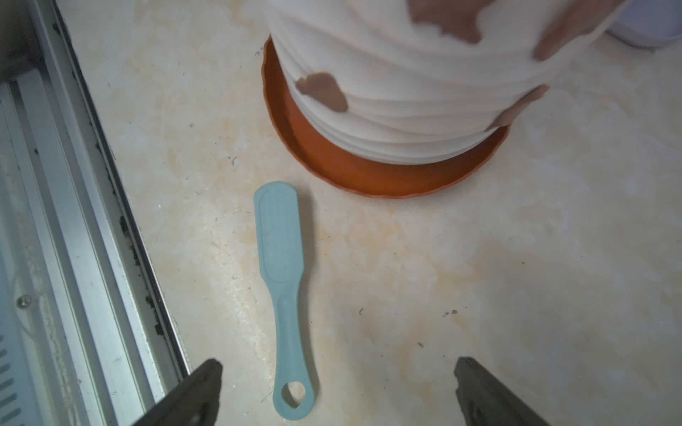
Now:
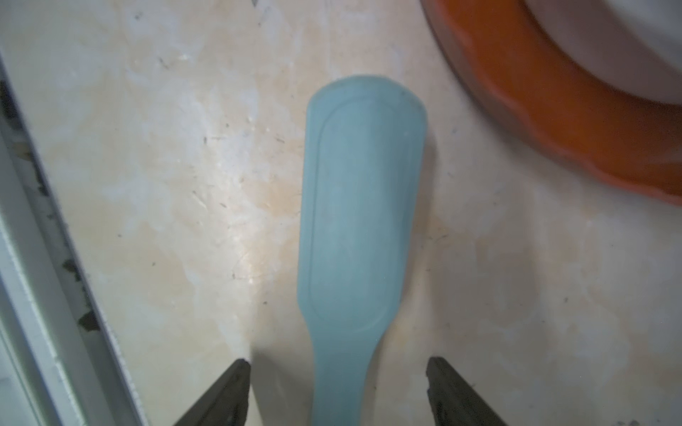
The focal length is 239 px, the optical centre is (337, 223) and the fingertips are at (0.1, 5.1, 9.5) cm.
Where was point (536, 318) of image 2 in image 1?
[383, 266]
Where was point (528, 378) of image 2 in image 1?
[389, 298]
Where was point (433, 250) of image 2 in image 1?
[325, 244]
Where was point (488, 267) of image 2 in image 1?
[353, 246]
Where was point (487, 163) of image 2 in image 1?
[339, 201]
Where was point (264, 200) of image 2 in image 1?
[244, 238]
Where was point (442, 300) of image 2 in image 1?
[335, 267]
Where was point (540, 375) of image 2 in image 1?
[395, 295]
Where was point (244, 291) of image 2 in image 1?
[239, 284]
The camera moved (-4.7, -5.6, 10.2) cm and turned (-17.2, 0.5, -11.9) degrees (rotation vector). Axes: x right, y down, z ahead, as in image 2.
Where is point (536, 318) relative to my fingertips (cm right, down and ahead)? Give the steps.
Match in image 1: (383, 266)
Lens distortion: small
Corrected for the turn = (383, 266) rotated by (17.2, -0.5, 11.9) degrees = (378, 202)
Shift in x = 378 − 536 = -158 px
Pixels from centre = 378 − 337 = 41 px
Depth = (focal length × move right − pixels from centre × move ahead) ÷ shift = (239 × (-4.7) − 41 × 10.2) ÷ (-158) = (-1123.3 − 418.2) ÷ (-158) = -1541.5 ÷ (-158) = 9.8 cm
Right of the camera ≈ 8.1 cm
Down from the camera ≈ 3.6 cm
From the fingertips = (right, down, depth) − fingertips = (8.1, 3.6, 9.8) − (0.1, 5.1, 9.5) = (8.0, -1.5, 0.3) cm
Is that point where the fingertips would close? no
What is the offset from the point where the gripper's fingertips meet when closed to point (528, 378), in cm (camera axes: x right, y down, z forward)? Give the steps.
Match in image 1: (389, 298)
Lens distortion: small
Corrected for the turn = (389, 298) rotated by (17.2, -0.5, 11.9) degrees = (376, 233)
Shift in x = 376 − 528 = -152 px
Pixels from centre = 376 − 337 = 39 px
Depth = (focal length × move right − pixels from centre × move ahead) ÷ shift = (239 × (-4.7) − 39 × 10.2) ÷ (-152) = (-1123.3 − 397.8) ÷ (-152) = -1521.1 ÷ (-152) = 10.0 cm
Right of the camera ≈ 8.0 cm
Down from the camera ≈ 6.1 cm
From the fingertips = (right, down, depth) − fingertips = (8.0, 6.1, 10.0) − (0.1, 5.1, 9.5) = (7.9, 1.0, 0.5) cm
Is that point where the fingertips would close? no
